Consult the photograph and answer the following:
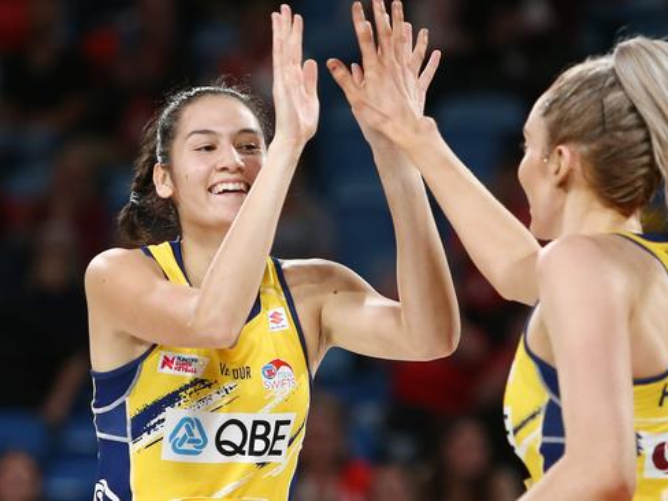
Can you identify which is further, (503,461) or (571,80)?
(503,461)

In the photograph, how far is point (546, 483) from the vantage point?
454 centimetres

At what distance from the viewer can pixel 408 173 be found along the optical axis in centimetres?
697

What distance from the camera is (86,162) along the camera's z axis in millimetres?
17709

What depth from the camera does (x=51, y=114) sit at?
63.6 feet

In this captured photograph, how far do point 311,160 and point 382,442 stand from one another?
351 cm

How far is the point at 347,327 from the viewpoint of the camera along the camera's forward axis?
7.19m

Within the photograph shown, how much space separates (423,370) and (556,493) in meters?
10.3

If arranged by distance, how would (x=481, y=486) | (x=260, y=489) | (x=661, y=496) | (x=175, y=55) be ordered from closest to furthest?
(x=661, y=496) < (x=260, y=489) < (x=481, y=486) < (x=175, y=55)

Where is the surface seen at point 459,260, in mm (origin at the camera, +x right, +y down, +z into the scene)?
(764, 63, 15685)

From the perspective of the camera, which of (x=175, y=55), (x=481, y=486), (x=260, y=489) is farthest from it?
(x=175, y=55)

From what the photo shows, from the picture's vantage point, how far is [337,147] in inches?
716

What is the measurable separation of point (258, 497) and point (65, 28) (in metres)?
14.6

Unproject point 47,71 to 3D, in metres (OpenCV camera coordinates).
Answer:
(-2.17, -1.35, 19.47)

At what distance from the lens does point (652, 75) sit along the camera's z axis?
5.18 m

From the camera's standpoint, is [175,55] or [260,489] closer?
[260,489]

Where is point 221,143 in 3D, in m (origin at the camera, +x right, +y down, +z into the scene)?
(-0.31, -0.30, 7.08)

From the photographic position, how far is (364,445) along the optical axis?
1458 centimetres

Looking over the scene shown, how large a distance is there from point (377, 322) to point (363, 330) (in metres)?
0.10

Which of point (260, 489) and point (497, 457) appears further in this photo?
point (497, 457)

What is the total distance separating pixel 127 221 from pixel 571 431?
10.9ft

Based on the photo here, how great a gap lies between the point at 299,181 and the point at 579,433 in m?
12.4

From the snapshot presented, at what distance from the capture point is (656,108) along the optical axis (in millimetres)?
5125
